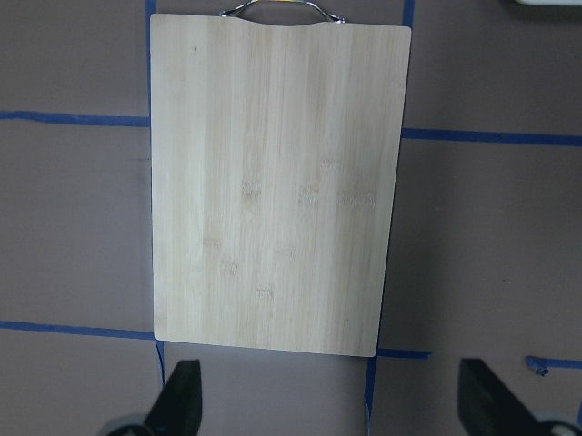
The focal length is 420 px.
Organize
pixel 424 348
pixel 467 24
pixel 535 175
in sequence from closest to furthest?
pixel 467 24
pixel 535 175
pixel 424 348

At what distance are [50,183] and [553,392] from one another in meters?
0.592

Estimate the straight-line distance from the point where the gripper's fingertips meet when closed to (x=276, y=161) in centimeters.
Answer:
28.2

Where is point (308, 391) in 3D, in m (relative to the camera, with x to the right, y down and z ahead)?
(0.017, 0.196, 0.482)

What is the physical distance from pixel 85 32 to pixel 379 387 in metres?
0.482

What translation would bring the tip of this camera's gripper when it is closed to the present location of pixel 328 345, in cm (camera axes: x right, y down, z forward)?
(2.6, 7.9, 29.7)

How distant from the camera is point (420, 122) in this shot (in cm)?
41.1

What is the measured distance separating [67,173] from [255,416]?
34.2 cm

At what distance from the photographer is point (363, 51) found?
39.2 centimetres

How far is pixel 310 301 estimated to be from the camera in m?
0.447

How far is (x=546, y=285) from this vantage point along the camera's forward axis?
0.439 m

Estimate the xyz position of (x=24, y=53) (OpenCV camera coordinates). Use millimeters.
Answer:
(-267, -166, 416)

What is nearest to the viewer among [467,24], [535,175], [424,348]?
[467,24]

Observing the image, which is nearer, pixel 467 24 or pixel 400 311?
pixel 467 24

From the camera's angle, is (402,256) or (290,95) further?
(402,256)

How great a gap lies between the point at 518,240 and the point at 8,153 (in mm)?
536

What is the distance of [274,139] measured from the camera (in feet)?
1.352

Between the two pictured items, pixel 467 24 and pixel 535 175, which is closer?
pixel 467 24

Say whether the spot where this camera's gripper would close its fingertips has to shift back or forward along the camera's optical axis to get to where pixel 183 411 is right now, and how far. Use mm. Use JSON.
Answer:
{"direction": "back", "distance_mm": 36}

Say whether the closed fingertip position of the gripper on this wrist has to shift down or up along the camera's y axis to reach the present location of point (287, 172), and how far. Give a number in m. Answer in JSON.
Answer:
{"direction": "up", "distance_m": 0.105}

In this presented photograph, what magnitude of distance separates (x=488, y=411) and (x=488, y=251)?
0.346 metres

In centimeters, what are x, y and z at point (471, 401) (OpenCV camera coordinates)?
(5.7, 5.8, 13.5)

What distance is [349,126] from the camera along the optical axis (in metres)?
0.406

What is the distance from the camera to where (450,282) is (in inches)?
17.52

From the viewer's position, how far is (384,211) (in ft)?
1.386

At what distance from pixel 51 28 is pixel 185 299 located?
11.86 inches

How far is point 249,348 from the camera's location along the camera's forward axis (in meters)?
0.474
